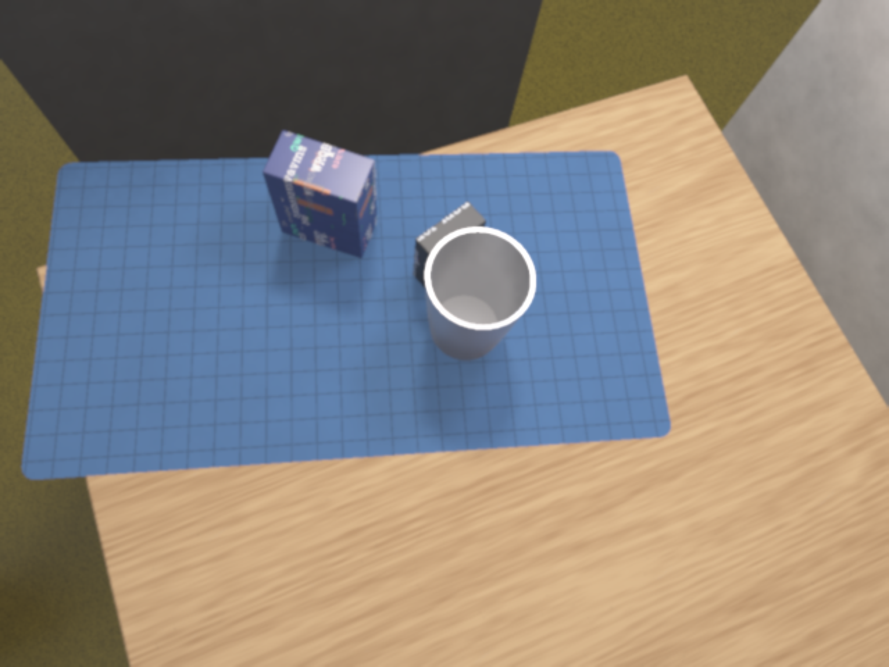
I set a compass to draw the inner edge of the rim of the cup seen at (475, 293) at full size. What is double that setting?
8cm.
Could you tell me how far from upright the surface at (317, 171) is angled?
90 deg.
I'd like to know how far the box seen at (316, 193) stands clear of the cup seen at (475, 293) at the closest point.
8cm.
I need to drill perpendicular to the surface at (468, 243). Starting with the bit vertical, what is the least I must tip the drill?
87 deg.
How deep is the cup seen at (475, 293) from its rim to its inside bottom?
11cm.
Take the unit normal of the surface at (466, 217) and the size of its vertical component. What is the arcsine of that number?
90 deg.
